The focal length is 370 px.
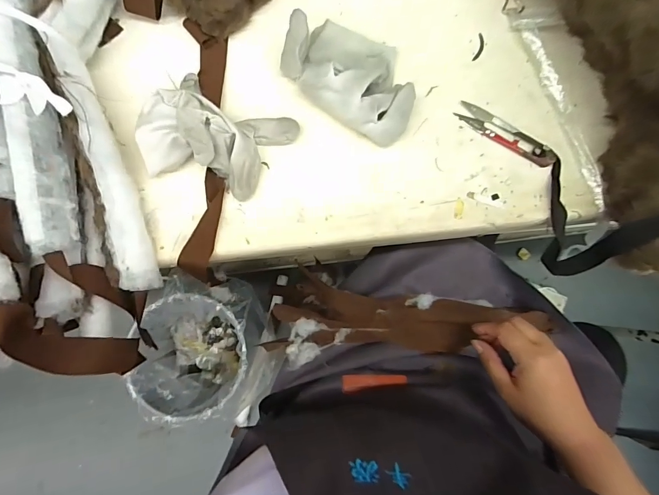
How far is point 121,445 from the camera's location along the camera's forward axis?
3.659ft

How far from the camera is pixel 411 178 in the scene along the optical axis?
1.159 ft

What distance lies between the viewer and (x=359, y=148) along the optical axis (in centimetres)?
35.8

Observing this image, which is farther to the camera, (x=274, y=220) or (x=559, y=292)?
(x=559, y=292)

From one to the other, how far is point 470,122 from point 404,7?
137 mm

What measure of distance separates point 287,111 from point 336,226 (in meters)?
0.127

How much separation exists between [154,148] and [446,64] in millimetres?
292

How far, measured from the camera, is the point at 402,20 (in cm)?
38.0

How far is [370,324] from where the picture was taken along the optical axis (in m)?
0.428

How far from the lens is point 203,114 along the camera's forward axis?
0.329 meters

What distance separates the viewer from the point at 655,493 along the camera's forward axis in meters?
1.060

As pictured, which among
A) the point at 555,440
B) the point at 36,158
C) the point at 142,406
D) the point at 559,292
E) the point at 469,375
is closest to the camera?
the point at 36,158

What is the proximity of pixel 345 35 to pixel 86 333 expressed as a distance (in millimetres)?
360

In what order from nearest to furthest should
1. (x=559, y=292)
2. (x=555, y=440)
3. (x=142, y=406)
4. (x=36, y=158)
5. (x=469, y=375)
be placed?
(x=36, y=158) → (x=555, y=440) → (x=469, y=375) → (x=142, y=406) → (x=559, y=292)

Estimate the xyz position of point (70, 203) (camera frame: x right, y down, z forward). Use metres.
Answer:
(-0.210, -0.035, 0.303)

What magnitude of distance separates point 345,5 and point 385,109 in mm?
135

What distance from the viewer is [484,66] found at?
37.3 cm

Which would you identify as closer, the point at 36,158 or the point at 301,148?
the point at 36,158

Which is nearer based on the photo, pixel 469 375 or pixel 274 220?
pixel 274 220

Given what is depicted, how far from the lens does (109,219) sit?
324 mm

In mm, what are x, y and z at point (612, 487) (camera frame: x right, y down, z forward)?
(242, 205, 320)

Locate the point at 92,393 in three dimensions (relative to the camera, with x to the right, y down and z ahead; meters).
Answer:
(-0.713, 0.437, 1.124)

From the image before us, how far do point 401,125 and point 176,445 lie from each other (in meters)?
1.147
